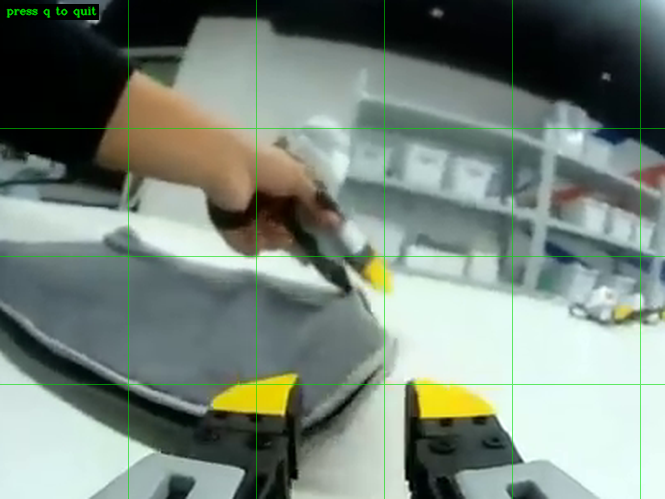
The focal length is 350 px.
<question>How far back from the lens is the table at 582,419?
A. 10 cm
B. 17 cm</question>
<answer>B</answer>
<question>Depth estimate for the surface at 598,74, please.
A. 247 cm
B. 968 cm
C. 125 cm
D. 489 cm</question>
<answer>A</answer>
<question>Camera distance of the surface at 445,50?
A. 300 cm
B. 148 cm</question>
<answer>A</answer>
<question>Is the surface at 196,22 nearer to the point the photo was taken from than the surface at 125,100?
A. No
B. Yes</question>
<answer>A</answer>
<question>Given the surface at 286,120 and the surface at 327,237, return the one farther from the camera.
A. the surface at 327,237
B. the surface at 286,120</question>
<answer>B</answer>
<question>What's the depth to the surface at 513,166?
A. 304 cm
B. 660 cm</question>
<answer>A</answer>
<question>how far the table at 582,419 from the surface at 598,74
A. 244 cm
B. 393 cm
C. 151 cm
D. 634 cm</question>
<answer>B</answer>
